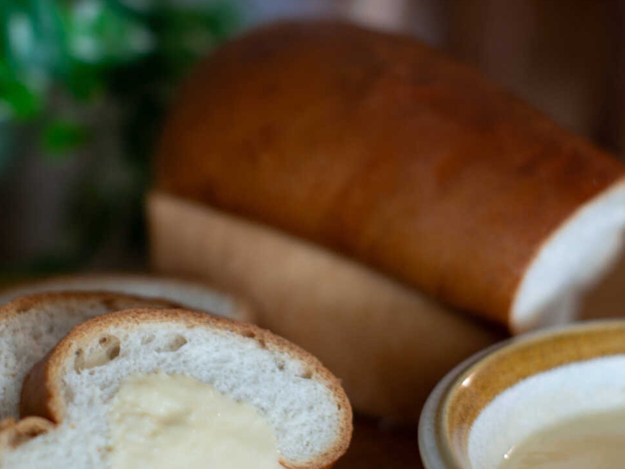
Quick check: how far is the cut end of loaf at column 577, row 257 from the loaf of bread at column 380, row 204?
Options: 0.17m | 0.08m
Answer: 0.08m
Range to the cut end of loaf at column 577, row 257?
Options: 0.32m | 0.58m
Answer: 0.58m
